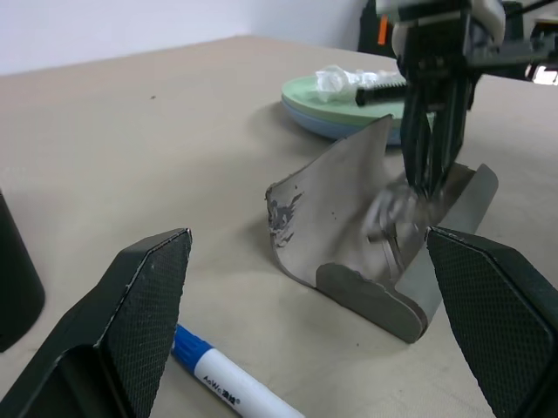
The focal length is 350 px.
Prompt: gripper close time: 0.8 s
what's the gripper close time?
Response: 0.8 s

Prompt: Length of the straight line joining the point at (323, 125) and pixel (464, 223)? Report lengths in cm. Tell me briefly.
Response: I'd say 16 cm.

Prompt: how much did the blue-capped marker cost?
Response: can't tell from the photo

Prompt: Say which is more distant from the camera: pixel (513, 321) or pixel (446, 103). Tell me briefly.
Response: That's pixel (446, 103).

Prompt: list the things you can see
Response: grey container, blue-capped marker, stacked dishes, clear crumpled plastic, dark cylindrical object, grippers, table

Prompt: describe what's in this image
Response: A wrist or gripper camera view of a light tabletop with a bent grey open container, a blue-capped marker and stacked round dishes, while another gripper reaches in from the upper right.

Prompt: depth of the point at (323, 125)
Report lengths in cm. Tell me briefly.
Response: 32 cm or so.

